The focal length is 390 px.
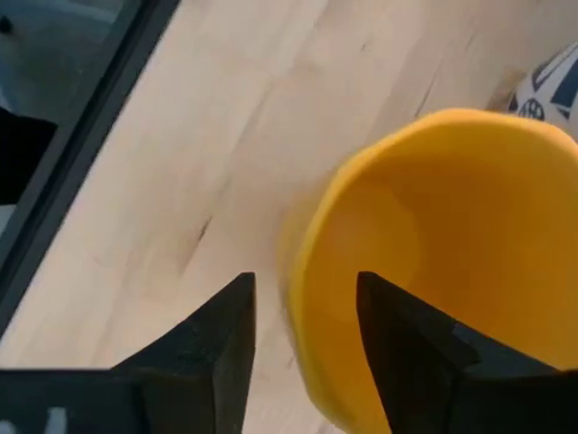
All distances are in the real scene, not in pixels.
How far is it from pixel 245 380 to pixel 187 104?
123 millimetres

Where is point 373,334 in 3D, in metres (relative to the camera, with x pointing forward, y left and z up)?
(0.092, -0.020, -0.028)

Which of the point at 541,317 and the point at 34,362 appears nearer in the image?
the point at 541,317

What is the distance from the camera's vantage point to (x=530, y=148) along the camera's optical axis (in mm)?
98

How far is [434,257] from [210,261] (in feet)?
0.312

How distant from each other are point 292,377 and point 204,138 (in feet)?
0.385

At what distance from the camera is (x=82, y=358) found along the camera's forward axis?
16.6 cm

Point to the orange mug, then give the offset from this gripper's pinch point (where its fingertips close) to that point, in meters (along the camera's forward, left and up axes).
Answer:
(470, 252), offset (0.034, -0.059, 0.006)

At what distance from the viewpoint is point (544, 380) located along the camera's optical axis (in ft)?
0.144

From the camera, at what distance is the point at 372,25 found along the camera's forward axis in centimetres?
18.0

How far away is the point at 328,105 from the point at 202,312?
127 mm

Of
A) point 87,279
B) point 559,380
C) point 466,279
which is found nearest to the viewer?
point 559,380

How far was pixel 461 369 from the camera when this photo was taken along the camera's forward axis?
5.9 centimetres

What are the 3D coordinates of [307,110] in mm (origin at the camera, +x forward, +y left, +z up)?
(177, -8, 48)

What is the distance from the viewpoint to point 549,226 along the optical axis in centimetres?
11.1

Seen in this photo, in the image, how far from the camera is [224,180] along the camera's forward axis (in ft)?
0.565

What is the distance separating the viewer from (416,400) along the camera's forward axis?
0.073 meters

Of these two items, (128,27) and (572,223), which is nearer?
(572,223)
